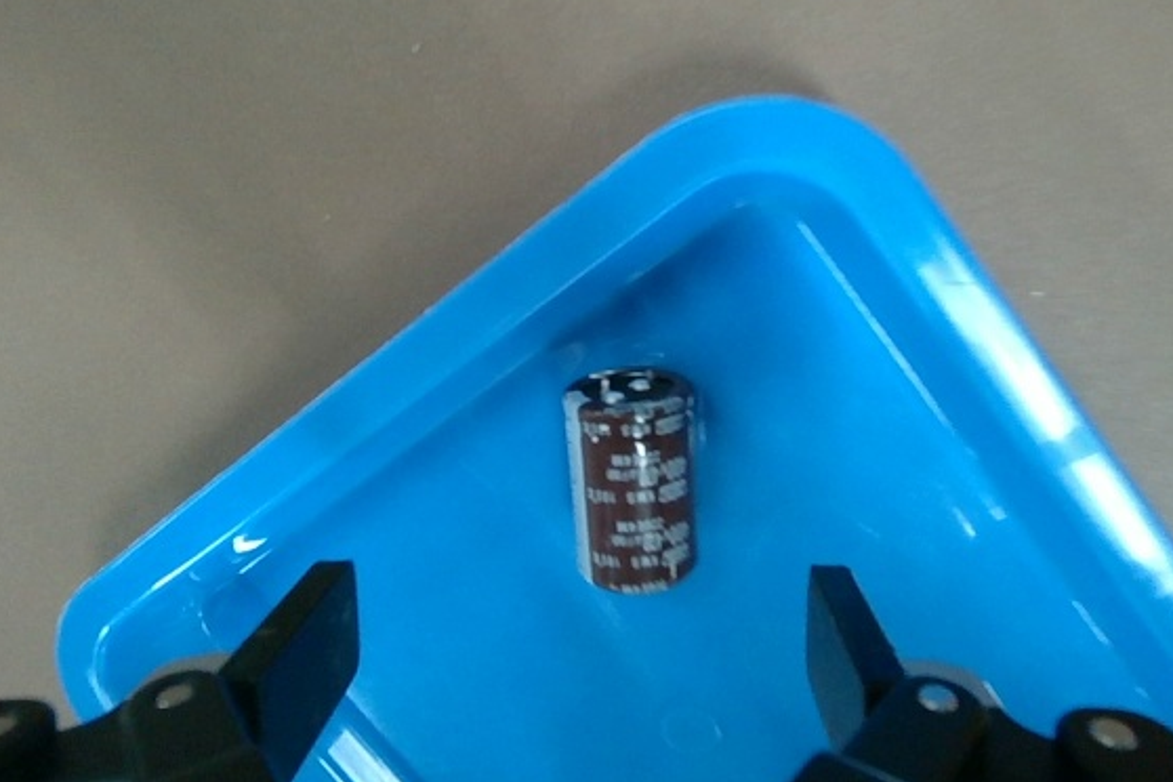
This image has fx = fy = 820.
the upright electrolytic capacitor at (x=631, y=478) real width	3 cm
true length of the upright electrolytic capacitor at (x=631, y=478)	5 cm
